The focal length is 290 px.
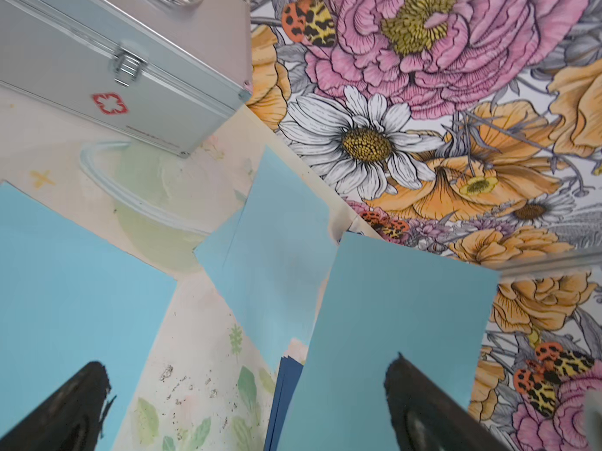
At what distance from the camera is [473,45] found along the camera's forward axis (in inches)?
18.20

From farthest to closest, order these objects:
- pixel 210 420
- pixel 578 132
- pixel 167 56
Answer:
1. pixel 578 132
2. pixel 210 420
3. pixel 167 56

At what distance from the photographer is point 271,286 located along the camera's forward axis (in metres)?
0.481

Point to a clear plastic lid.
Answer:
[151, 204]

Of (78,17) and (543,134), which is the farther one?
(543,134)

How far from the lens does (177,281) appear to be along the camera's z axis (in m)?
0.356

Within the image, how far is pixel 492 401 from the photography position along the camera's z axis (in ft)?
2.678

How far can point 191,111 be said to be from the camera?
0.327 metres

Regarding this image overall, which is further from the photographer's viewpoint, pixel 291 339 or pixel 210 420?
pixel 291 339

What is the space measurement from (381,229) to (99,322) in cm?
71.7

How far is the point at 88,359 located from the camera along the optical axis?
0.861 feet

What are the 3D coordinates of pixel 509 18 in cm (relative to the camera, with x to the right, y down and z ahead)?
(27.3, -26.1, 43.5)

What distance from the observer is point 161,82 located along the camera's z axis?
0.281m

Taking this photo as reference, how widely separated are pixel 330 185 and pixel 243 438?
514mm

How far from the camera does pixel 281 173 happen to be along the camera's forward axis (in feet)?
1.916

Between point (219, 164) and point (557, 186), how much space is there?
66.6cm

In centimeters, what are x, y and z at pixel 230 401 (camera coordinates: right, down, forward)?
(-9.3, 21.1, 37.2)
